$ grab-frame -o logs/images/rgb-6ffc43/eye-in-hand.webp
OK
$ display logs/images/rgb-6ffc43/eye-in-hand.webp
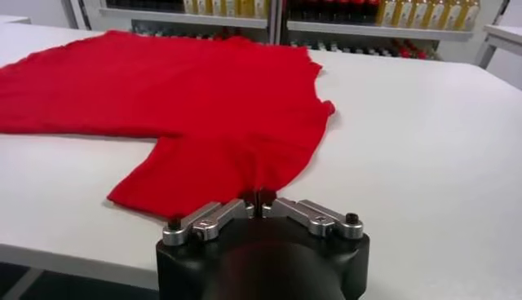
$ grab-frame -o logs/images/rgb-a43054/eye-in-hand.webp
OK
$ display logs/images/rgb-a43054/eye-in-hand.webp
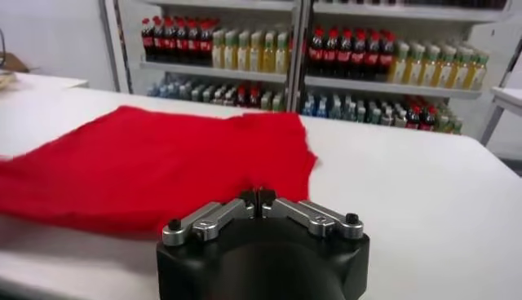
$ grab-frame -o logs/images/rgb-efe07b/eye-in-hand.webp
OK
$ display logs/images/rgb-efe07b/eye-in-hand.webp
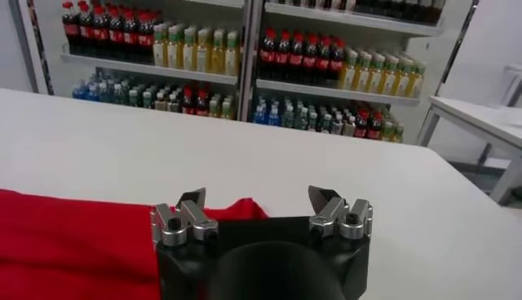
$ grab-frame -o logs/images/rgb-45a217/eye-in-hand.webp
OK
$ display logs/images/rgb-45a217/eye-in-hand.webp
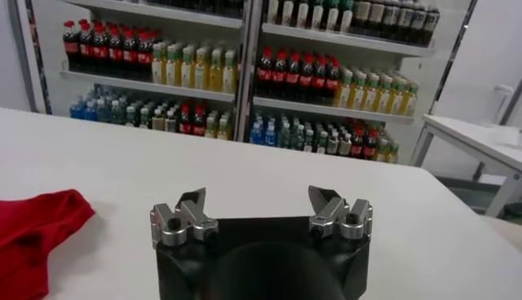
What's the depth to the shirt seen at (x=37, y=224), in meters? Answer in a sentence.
The shirt seen at (x=37, y=224) is at a depth of 0.334 m.

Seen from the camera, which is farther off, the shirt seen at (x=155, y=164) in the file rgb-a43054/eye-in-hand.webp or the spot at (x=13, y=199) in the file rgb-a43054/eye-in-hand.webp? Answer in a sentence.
Of the shirt seen at (x=155, y=164) in the file rgb-a43054/eye-in-hand.webp and the spot at (x=13, y=199) in the file rgb-a43054/eye-in-hand.webp, the one sitting further away is the shirt seen at (x=155, y=164) in the file rgb-a43054/eye-in-hand.webp.

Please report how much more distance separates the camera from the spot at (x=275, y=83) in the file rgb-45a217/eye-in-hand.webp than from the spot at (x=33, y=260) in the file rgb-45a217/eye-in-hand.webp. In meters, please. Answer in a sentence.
The distance from the camera to the spot at (x=275, y=83) in the file rgb-45a217/eye-in-hand.webp exceeds that to the spot at (x=33, y=260) in the file rgb-45a217/eye-in-hand.webp by 1.120 m.

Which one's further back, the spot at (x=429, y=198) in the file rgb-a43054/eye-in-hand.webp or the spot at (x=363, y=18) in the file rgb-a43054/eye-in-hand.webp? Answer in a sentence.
Measured from the camera, the farther of the spot at (x=429, y=198) in the file rgb-a43054/eye-in-hand.webp and the spot at (x=363, y=18) in the file rgb-a43054/eye-in-hand.webp is the spot at (x=363, y=18) in the file rgb-a43054/eye-in-hand.webp.

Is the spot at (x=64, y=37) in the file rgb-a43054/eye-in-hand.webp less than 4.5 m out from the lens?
yes

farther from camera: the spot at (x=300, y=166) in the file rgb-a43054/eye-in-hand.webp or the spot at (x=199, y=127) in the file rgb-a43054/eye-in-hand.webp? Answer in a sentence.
Between the spot at (x=300, y=166) in the file rgb-a43054/eye-in-hand.webp and the spot at (x=199, y=127) in the file rgb-a43054/eye-in-hand.webp, the greater distance from the camera belongs to the spot at (x=199, y=127) in the file rgb-a43054/eye-in-hand.webp.

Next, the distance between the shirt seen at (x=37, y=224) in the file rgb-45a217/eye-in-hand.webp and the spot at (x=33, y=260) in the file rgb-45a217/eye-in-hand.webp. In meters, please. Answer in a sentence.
In the real scene, the shirt seen at (x=37, y=224) in the file rgb-45a217/eye-in-hand.webp and the spot at (x=33, y=260) in the file rgb-45a217/eye-in-hand.webp are separated by 0.064 m, point to point.

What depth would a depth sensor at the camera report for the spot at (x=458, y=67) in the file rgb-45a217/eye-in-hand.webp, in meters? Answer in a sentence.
The spot at (x=458, y=67) in the file rgb-45a217/eye-in-hand.webp lies at roughly 1.914 m from the camera.

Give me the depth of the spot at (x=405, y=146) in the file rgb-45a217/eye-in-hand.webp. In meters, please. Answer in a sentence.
Along the camera's viewing axis, the spot at (x=405, y=146) in the file rgb-45a217/eye-in-hand.webp is 1.676 m out.

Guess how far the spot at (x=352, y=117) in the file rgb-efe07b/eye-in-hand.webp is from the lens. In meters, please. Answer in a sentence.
The depth of the spot at (x=352, y=117) in the file rgb-efe07b/eye-in-hand.webp is 1.490 m.

